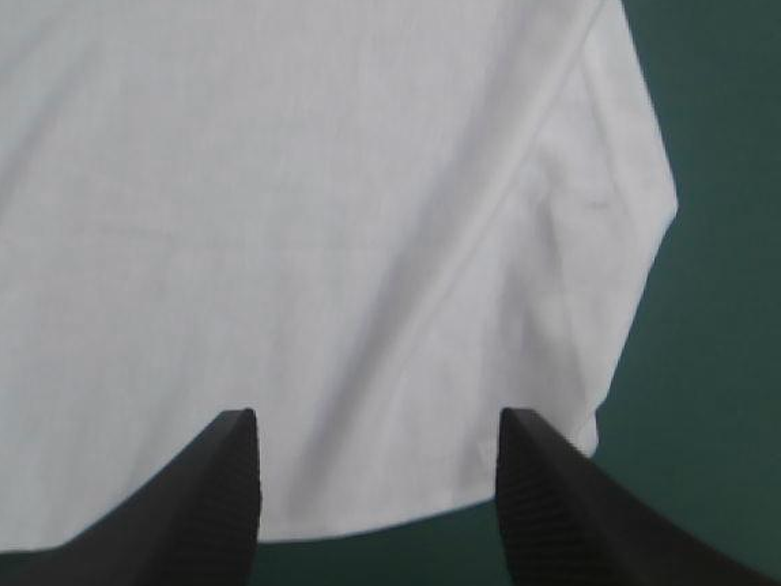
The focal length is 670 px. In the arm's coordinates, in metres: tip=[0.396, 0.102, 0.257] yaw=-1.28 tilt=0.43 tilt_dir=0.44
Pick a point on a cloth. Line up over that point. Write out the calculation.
Cloth: pixel (365, 216)
Going straight down, the gripper lands at: (393, 377)
Gap right in the picture ≈ -0.014 m
Gap up in the picture ≈ 0.072 m
Picture right, in the arm's axes = (cos(yaw), sin(yaw)) = (cos(-1.28), sin(-1.28)) = (0.287, -0.958)
Picture up, in the arm's axes = (-sin(yaw), cos(yaw)) = (0.958, 0.287)
Move = gap right × picture right + gap up × picture up = -0.014 × (0.287, -0.958) + 0.072 × (0.958, 0.287) = (0.065, 0.034) m
New position = tip + move = (0.396, 0.102) + (0.065, 0.034) = (0.461, 0.136) m
Length of the move = √(0.065² + 0.034²) = 0.073 m
Lined up already (within 0.02 m)? 0.073 ≥ 0.02, so no
